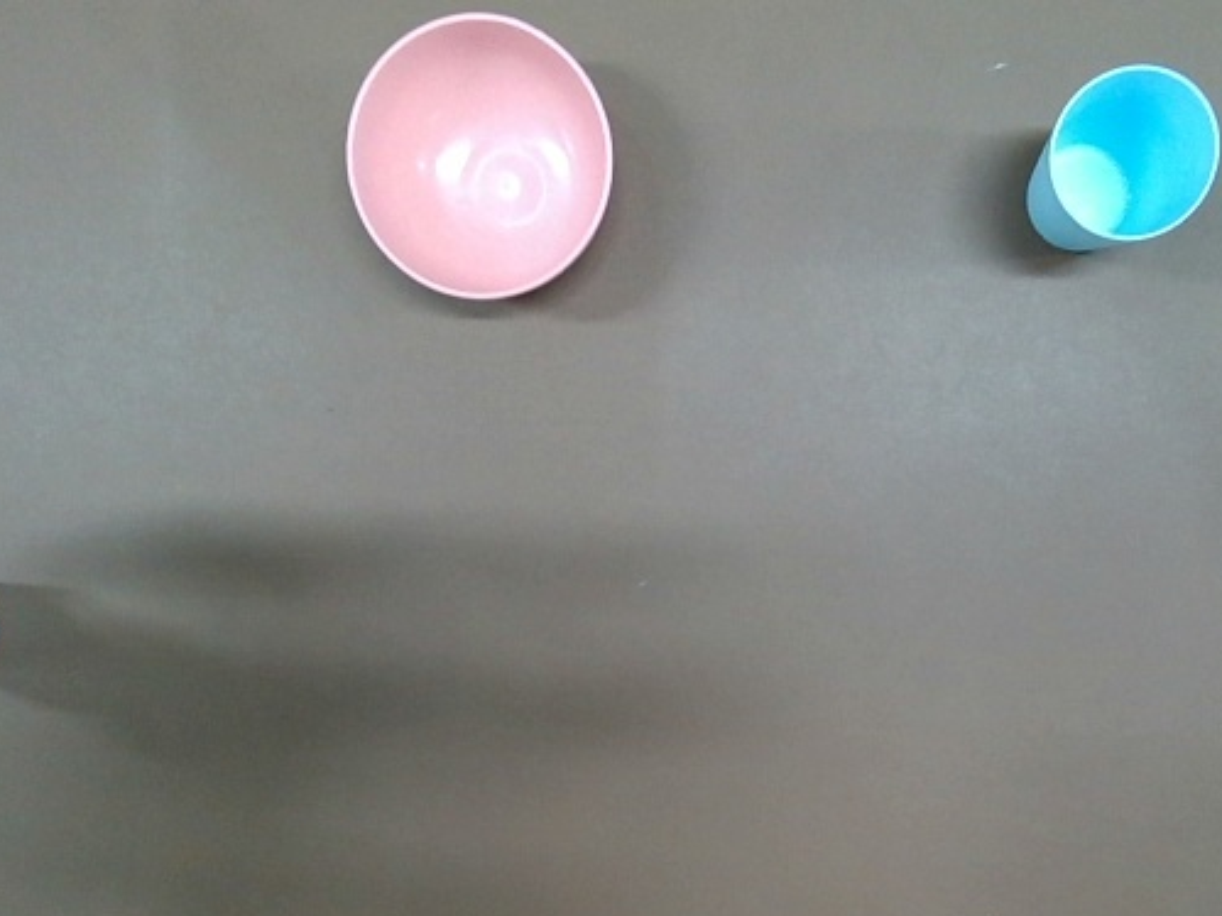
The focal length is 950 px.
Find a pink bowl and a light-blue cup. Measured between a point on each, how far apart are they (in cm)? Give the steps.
Pink bowl: at (481, 165), depth ≈ 50.8 cm
Light-blue cup: at (1130, 160), depth ≈ 48.8 cm
Difference in the image plane ≈ 34.2 cm
Depth difference = 50.8 - 48.8 = 2.0 cm
Straight-line distance = √(difference in the image plane² + depth difference²) = √(34.2² + 2.0²) = 34.3 cm
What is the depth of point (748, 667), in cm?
55.7
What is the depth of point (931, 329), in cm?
52.0
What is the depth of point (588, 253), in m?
0.52
